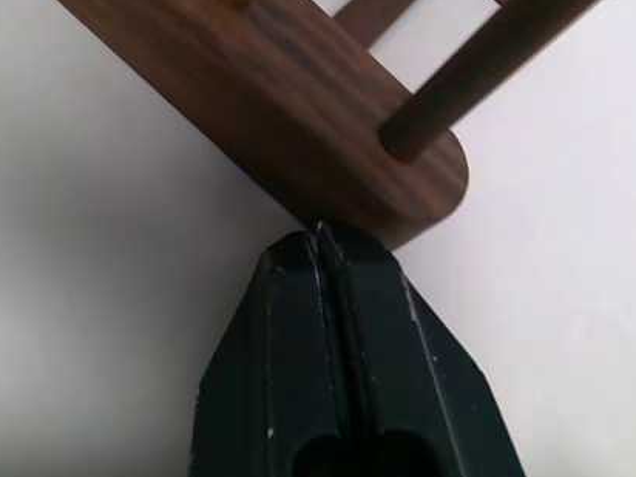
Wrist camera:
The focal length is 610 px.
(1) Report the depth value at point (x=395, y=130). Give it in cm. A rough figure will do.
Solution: 9
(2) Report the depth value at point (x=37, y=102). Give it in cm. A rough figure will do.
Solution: 9
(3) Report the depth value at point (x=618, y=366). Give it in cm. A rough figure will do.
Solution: 12
